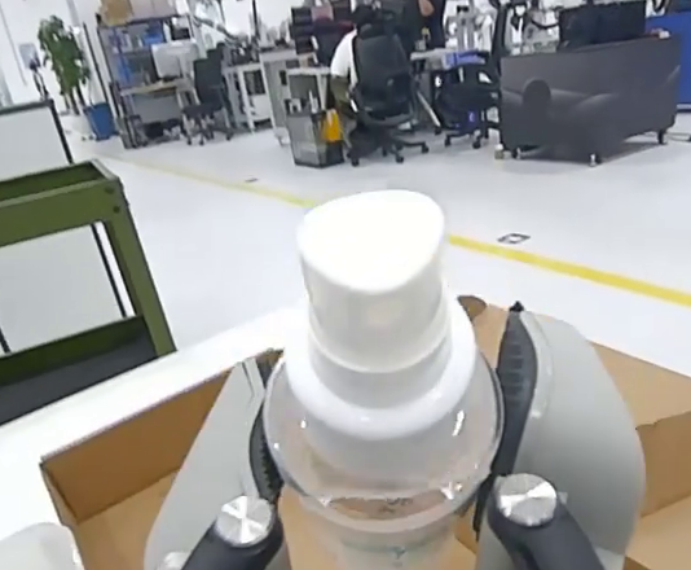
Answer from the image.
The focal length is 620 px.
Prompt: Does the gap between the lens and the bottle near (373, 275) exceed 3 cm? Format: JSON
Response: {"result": true}

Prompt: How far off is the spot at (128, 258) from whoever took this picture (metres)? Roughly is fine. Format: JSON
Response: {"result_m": 0.94}

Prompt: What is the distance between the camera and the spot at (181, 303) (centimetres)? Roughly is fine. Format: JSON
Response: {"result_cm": 249}

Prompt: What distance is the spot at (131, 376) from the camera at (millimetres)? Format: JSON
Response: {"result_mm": 711}

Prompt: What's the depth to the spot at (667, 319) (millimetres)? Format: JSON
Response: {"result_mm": 1650}

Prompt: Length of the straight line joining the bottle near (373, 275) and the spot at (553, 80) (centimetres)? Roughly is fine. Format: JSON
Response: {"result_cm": 348}

